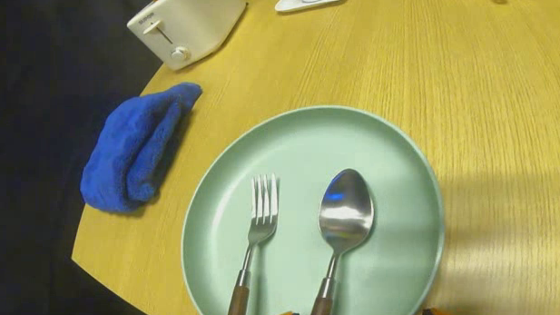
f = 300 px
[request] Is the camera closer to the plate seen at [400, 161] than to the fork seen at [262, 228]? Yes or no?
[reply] Yes
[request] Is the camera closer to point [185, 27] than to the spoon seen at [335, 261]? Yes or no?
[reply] No
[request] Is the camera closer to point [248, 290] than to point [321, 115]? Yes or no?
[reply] Yes
